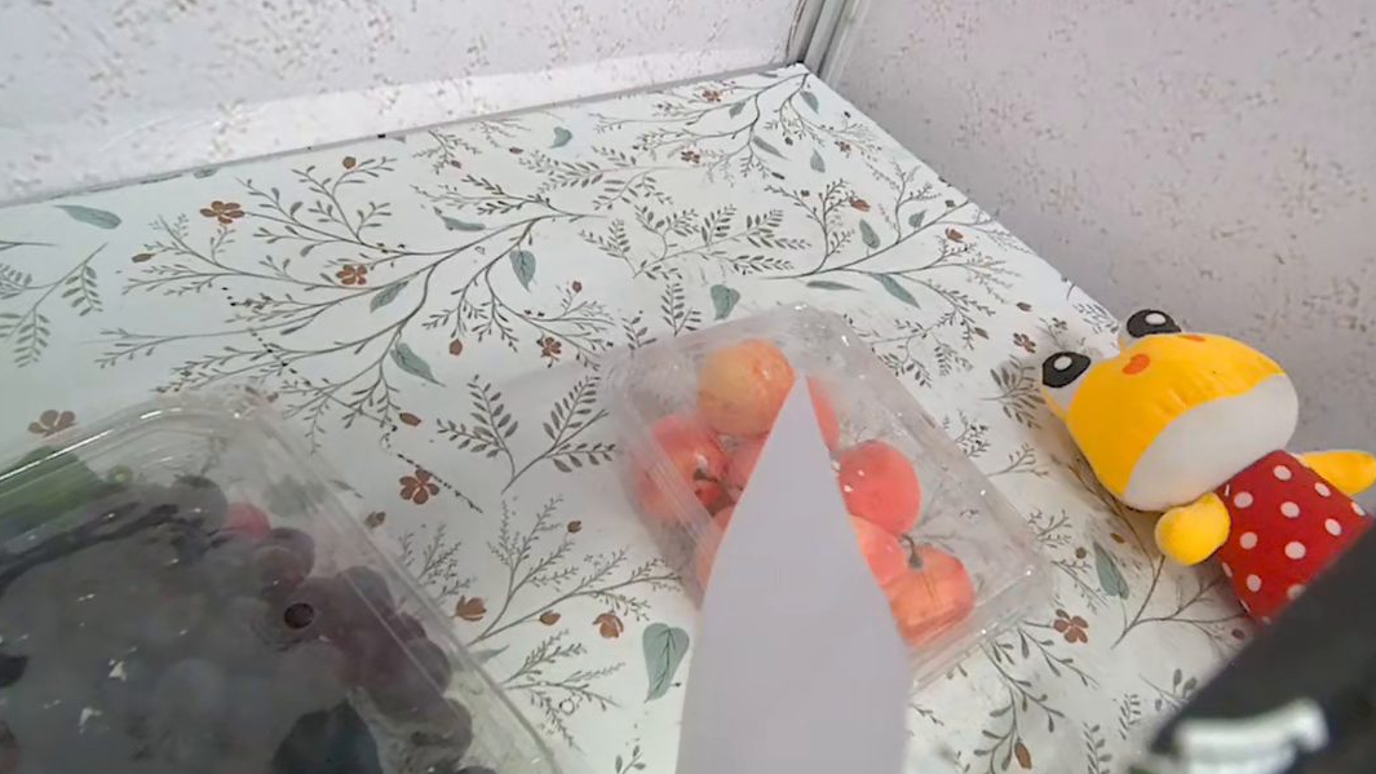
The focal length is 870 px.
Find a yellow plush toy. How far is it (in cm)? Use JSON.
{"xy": [1177, 411], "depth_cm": 43.3}
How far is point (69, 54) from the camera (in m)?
0.419
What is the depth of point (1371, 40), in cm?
51.1
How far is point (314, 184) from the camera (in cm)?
47.7
